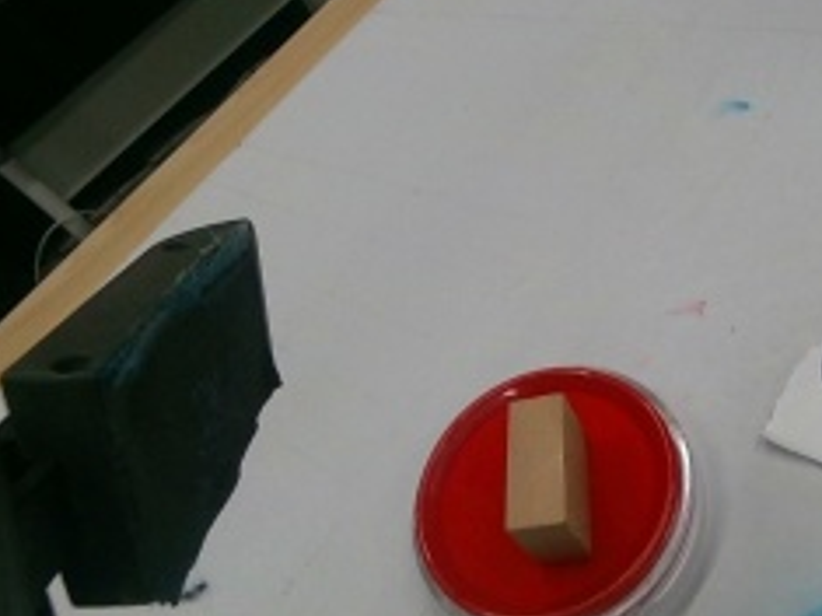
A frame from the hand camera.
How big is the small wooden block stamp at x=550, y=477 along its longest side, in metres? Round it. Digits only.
0.04
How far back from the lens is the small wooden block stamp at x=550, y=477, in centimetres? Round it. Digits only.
18
